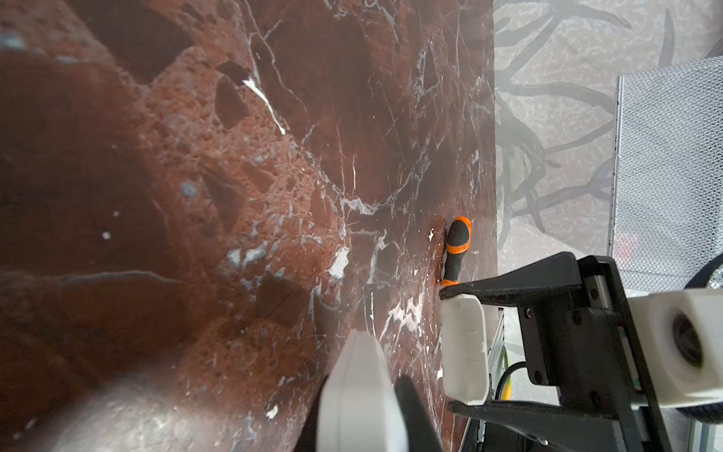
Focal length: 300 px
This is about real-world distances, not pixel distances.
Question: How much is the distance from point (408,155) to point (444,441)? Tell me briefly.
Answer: distance from point (408,155) to point (444,441) is roughly 32.6 centimetres

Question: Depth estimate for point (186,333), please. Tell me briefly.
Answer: Measured from the camera, point (186,333) is 10.9 centimetres away.

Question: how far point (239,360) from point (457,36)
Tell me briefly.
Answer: The Euclidean distance from point (239,360) to point (457,36) measures 41.0 centimetres.

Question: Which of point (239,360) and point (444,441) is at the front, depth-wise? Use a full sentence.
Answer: For point (239,360) versus point (444,441), closer to the camera is point (239,360).

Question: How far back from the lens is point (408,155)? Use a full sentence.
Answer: From where the picture was taken, point (408,155) is about 26.2 centimetres away.

